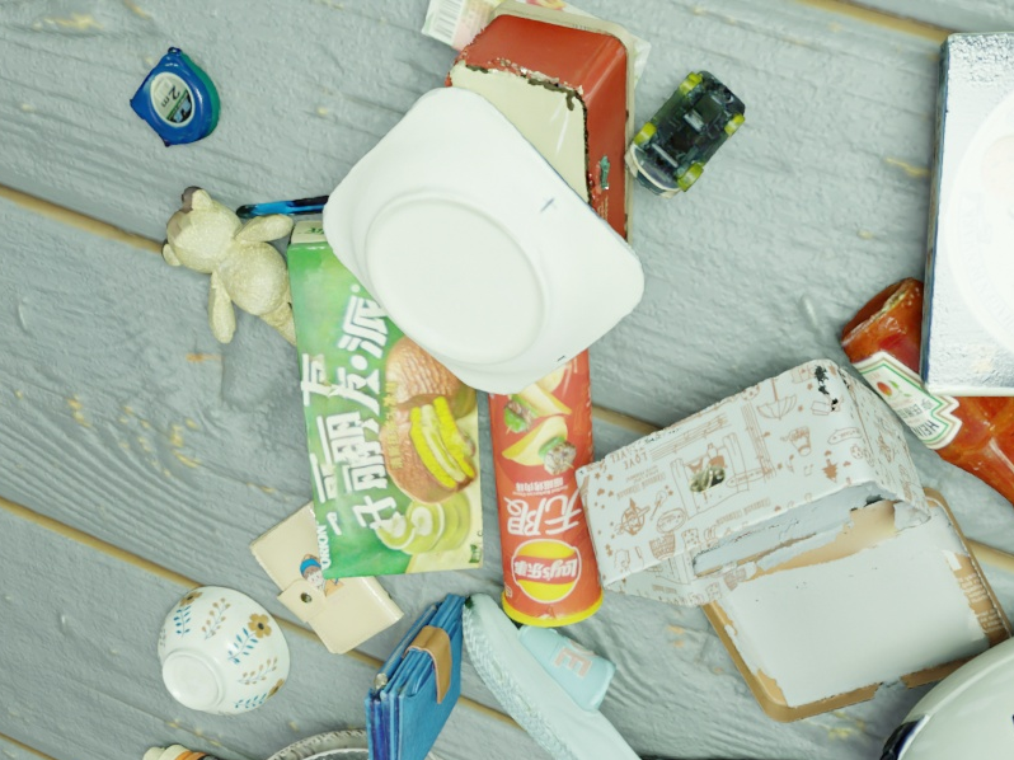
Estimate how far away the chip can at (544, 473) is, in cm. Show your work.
Edge pixels: (541, 378), (557, 626)
Real span across the line of sight ≈ 16.6 cm
Span in pixels = √((557 - 541)² + (626 - 378)²) = 249 px
Focal length ≈ 1170 px
Distance from the camera = focal length × real span / span in pixels = 1170 × 16.6 / 249 = 78.0 cm
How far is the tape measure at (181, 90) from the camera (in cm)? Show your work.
Edge pixels: (148, 73), (211, 133)
Real span across the line of sight ≈ 5.8 cm
Span in pixels = √((211 - 148)² + (133 - 73)²) = 87 px
Distance from the camera = focal length × real span / span in pixels = 1170 × 5.8 / 87 = 78.0 cm
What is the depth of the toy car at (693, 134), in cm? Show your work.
Edge pixels: (727, 86), (643, 184)
Real span across the line of sight ≈ 7.2 cm
Span in pixels = √((727 - 643)² + (184 - 86)²) = 129 px
Distance from the camera = focal length × real span / span in pixels = 1170 × 7.2 / 129 = 65.3 cm
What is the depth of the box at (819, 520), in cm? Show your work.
Edge pixels: (711, 404), (860, 702)
Real span across the line of sight ≈ 21.0 cm
Span in pixels = √((860 - 711)² + (702 - 404)²) = 333 px
Distance from the camera = focal length × real span / span in pixels = 1170 × 21.0 / 333 = 73.8 cm
